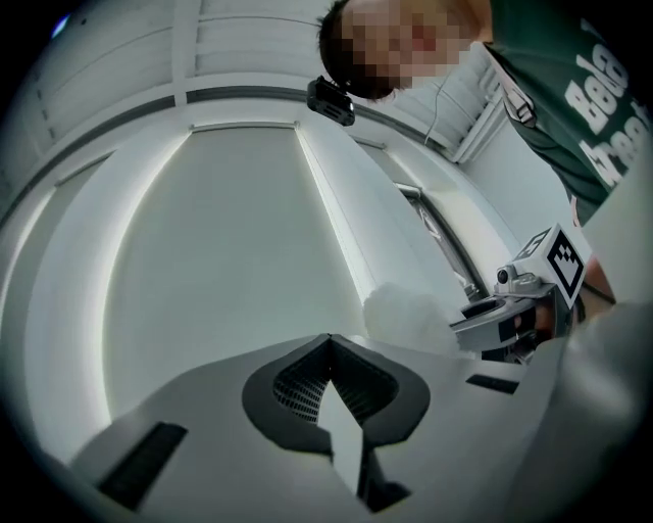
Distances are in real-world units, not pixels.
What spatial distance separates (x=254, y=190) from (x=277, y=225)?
0.19 meters

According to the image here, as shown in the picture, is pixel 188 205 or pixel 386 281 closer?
pixel 386 281

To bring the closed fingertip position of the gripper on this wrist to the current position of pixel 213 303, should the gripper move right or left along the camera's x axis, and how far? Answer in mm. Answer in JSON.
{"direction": "left", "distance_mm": 261}

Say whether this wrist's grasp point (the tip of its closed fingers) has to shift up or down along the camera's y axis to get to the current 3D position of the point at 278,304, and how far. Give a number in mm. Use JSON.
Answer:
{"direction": "down", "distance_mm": 44}

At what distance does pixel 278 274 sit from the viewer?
1.200ft

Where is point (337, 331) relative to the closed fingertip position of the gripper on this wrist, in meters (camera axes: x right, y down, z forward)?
(0.015, 0.106, 0.223)

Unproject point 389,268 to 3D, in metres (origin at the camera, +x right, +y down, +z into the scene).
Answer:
(0.131, 0.013, 0.312)

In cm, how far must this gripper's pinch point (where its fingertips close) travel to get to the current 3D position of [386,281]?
24.1

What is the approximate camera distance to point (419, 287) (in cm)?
24.4

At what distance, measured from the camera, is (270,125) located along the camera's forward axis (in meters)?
0.81

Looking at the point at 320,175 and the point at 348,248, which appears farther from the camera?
the point at 320,175

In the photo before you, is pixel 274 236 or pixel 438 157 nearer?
pixel 274 236

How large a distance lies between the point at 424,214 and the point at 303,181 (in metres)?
0.85

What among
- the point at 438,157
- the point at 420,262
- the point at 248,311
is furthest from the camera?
the point at 438,157

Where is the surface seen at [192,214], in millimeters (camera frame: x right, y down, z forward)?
(-425, -151, 382)

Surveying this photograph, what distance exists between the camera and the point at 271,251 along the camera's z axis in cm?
39.2

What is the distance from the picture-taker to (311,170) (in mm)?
634

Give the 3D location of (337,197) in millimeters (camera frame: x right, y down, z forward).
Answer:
(33, -210, 478)

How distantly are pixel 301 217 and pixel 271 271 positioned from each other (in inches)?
8.19

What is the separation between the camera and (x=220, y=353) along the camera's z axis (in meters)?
0.25

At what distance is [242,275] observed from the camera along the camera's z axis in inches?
13.40

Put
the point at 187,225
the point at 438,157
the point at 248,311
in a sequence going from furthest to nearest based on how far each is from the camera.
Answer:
the point at 438,157 > the point at 187,225 > the point at 248,311

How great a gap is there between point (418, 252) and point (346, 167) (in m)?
0.34

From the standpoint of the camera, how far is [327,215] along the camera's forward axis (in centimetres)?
51.2

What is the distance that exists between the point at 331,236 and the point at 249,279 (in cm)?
26.4

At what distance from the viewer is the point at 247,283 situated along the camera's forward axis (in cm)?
33.5

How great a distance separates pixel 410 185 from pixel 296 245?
3.042 feet
